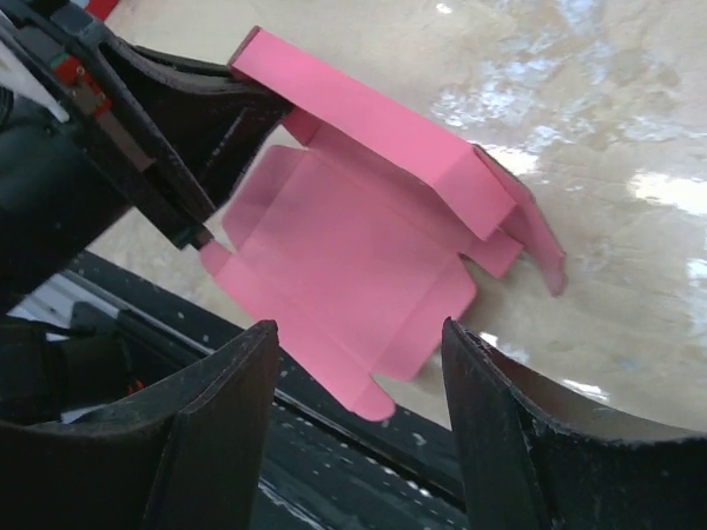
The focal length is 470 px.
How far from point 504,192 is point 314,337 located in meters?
0.149

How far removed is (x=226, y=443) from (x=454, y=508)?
21.8 centimetres

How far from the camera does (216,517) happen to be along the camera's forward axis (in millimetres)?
87

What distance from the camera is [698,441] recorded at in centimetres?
3.9

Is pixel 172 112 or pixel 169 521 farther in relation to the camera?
pixel 172 112

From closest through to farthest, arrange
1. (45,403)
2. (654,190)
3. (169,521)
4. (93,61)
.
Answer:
(169,521) < (93,61) < (654,190) < (45,403)

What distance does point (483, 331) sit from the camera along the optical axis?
0.852 ft

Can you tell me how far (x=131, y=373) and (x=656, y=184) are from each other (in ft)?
1.396

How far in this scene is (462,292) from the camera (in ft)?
0.803

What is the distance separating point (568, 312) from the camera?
236 mm

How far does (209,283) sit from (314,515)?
197 millimetres

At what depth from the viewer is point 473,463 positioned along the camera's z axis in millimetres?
105

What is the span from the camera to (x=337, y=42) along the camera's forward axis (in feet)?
1.049

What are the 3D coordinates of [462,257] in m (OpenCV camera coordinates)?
(0.060, -0.004, 0.255)

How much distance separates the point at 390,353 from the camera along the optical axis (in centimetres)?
25.9

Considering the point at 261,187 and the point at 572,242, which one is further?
the point at 261,187

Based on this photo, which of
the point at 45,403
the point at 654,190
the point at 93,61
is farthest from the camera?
the point at 45,403

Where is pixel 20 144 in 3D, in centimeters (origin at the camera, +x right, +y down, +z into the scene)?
(-11.6, -4.2, 16.3)

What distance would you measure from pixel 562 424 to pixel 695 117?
211 mm

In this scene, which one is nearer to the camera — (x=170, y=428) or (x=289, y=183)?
(x=170, y=428)

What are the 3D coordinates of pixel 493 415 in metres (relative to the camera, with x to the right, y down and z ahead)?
(0.027, 0.029, 0.089)

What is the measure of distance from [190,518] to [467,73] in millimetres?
263

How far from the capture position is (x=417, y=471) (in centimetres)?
27.9
